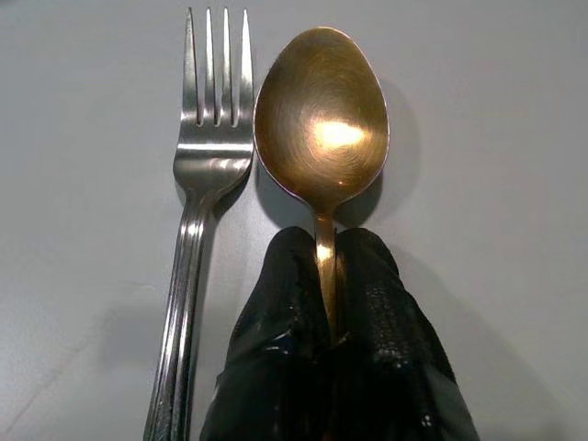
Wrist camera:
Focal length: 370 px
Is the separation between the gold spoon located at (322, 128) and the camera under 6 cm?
Nope

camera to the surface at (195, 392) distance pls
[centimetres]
Around 9.3 cm

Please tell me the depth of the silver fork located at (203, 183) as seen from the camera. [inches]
Around 4.4 in

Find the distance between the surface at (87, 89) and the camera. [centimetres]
Around 13.1 cm

